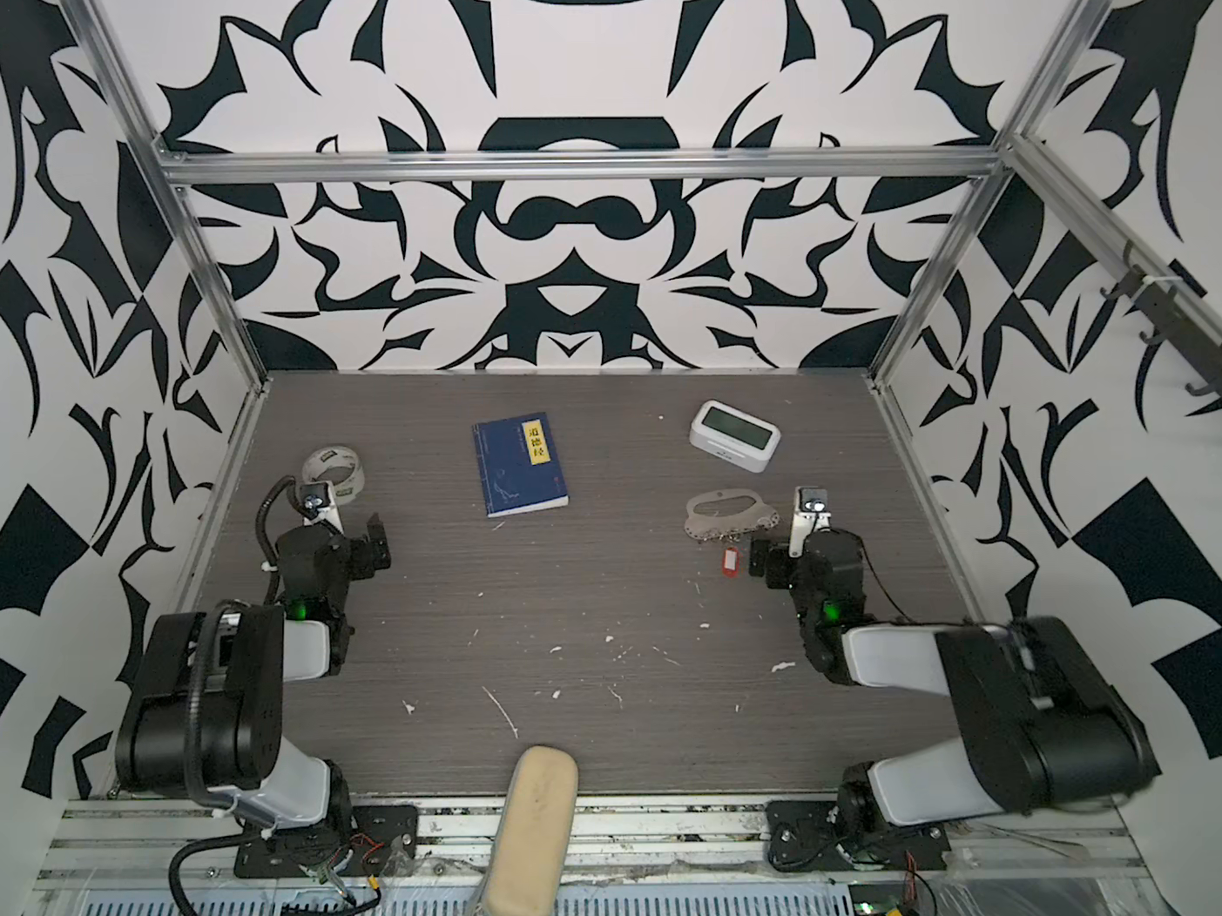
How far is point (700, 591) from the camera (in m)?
0.963
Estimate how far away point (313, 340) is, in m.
1.207
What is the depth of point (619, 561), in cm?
98.6
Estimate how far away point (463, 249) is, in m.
1.074
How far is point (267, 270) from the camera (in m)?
1.096
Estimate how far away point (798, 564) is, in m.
0.838
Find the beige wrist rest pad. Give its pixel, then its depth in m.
(535, 838), 0.724 m
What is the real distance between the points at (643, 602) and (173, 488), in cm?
73.4
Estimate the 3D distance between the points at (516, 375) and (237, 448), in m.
0.522
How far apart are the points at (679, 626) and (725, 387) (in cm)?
49.7
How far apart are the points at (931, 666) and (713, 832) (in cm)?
36.5
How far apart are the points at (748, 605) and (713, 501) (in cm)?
18.1
